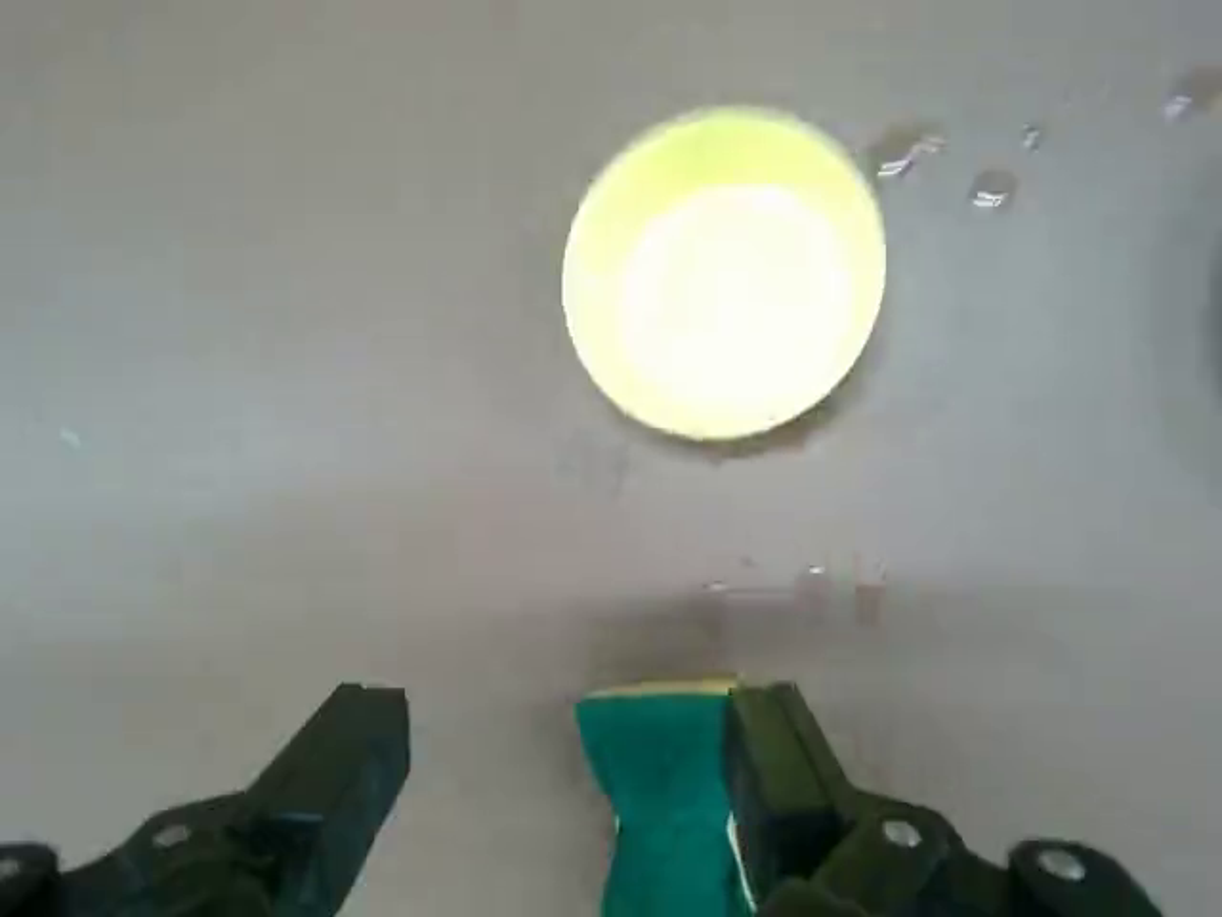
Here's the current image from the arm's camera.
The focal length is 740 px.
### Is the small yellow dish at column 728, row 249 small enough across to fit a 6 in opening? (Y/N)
Y.

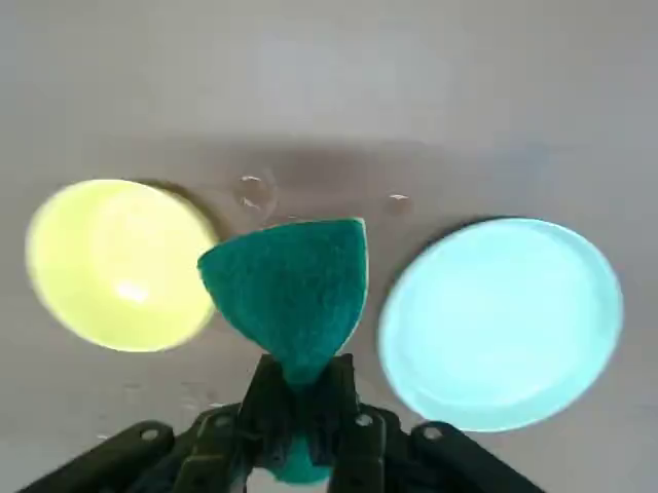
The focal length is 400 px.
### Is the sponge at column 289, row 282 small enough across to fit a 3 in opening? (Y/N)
Y.

